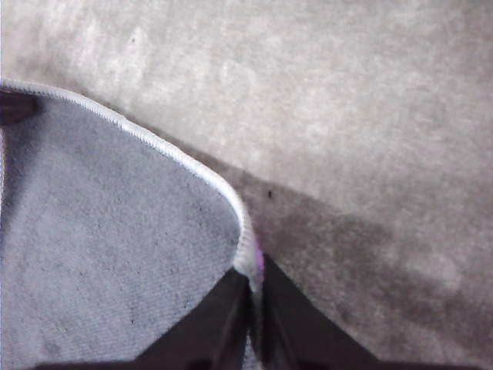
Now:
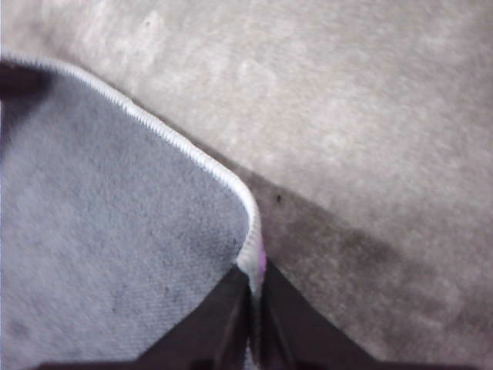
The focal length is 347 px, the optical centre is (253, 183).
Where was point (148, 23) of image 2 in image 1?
[133, 40]
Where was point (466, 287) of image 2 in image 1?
[462, 260]
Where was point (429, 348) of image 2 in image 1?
[432, 327]
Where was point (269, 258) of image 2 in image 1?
[267, 254]
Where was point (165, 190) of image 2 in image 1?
[165, 199]
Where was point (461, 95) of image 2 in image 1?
[436, 66]
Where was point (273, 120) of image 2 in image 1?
[257, 117]
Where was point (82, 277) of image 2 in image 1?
[100, 292]
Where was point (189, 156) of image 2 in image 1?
[181, 163]
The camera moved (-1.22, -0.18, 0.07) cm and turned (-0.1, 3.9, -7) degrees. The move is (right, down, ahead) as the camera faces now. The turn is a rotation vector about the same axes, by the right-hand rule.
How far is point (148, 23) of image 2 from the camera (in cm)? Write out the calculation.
In image 1: (133, 40)
Lens distortion: small
Corrected for the turn = (133, 40) rotated by (0.1, -3.9, 7) degrees = (125, 20)
Shift in x = 125 - 148 = -23 px
Pixels from centre = 125 - 253 = -128 px
Depth = (focal length * move right - pixels from centre * move ahead) / shift = (347 * (-1.22) - (-128) * 0.07) / (-23) = (-423.34 - (-8.96)) / (-23) = -414.38 / (-23) = 18.0 cm
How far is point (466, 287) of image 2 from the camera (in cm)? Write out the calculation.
In image 1: (462, 260)
Lens distortion: small
Corrected for the turn = (462, 260) rotated by (0.1, -3.9, 7) degrees = (421, 279)
Shift in x = 421 - 466 = -45 px
Pixels from centre = 421 - 253 = 168 px
Depth = (focal length * move right - pixels from centre * move ahead) / shift = (347 * (-1.22) - 168 * 0.07) / (-45) = (-423.34 - 11.76) / (-45) = -435.1 / (-45) = 9.7 cm
